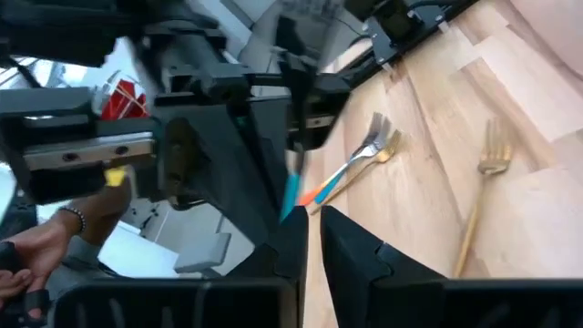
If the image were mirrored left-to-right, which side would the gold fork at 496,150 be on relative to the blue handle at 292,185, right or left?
Left.
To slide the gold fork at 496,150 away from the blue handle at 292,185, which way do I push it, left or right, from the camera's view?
Right.
